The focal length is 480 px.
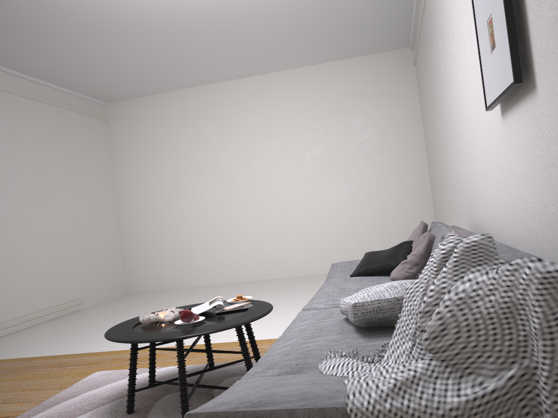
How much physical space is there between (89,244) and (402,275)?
5.59 metres

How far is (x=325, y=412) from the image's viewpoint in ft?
3.73

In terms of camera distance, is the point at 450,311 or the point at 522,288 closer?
the point at 522,288

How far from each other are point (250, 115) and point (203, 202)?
160 centimetres

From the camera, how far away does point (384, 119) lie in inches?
285

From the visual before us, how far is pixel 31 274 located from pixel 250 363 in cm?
460

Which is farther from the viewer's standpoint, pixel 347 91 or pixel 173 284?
pixel 173 284

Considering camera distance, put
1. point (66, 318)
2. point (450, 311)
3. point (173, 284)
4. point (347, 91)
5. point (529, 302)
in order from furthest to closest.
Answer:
point (173, 284) → point (347, 91) → point (66, 318) → point (450, 311) → point (529, 302)

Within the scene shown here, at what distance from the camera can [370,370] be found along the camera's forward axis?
1440 millimetres

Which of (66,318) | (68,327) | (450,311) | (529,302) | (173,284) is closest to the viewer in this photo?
(529,302)

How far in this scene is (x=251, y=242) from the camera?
25.2 ft

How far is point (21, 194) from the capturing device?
6023mm

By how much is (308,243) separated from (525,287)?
21.0 ft

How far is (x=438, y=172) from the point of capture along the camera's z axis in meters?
5.76

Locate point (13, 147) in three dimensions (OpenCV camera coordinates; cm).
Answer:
(-353, -77, 598)

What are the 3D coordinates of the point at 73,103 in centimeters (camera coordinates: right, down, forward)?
(-339, -161, 728)

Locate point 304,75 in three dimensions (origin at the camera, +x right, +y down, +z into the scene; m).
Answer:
(0.10, -2.07, 7.46)

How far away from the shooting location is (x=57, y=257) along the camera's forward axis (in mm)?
6515

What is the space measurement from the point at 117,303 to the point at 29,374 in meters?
3.36

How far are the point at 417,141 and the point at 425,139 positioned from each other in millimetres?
177

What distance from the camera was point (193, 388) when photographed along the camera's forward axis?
2.62 meters

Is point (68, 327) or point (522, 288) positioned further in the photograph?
point (68, 327)

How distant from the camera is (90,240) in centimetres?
726
